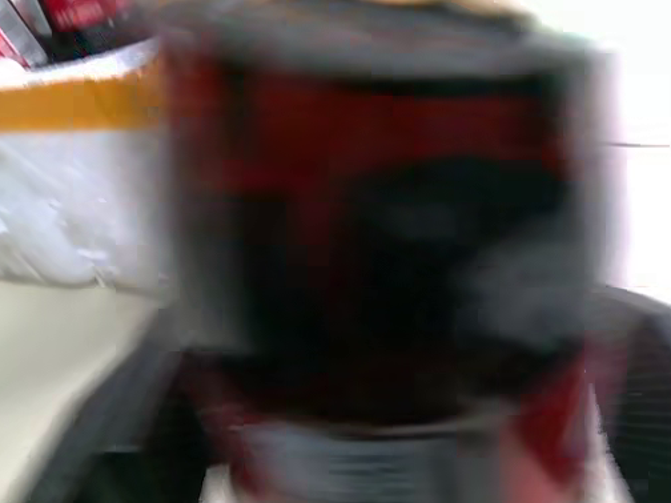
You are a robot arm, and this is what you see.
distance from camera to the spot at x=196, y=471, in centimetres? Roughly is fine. I'd say 7 cm.
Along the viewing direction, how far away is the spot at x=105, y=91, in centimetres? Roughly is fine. Looks like 15 cm.
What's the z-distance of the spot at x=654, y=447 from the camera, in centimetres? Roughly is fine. I'd say 7 cm.
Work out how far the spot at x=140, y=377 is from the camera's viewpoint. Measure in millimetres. 64 mm or so.
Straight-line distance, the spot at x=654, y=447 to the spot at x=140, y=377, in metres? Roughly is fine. 0.07 m or so.
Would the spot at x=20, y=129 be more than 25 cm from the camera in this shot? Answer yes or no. No.
